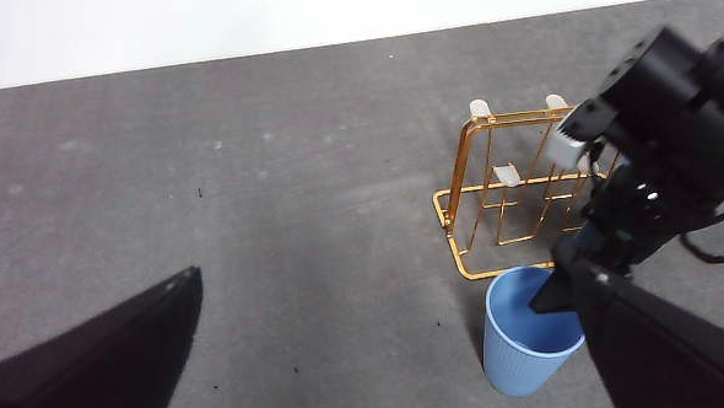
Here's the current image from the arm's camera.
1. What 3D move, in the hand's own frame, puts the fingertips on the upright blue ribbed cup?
Right: 13.4 cm, down: 25.9 cm, forward: 32.4 cm
